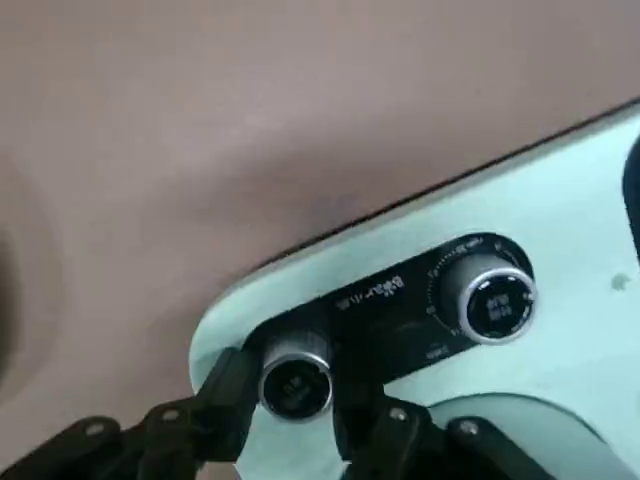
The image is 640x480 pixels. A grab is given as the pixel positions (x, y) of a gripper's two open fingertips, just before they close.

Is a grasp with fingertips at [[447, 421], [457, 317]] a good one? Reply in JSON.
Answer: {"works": false, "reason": "finger_hits_object"}

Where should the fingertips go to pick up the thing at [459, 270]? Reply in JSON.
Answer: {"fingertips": [[413, 292], [542, 289]]}

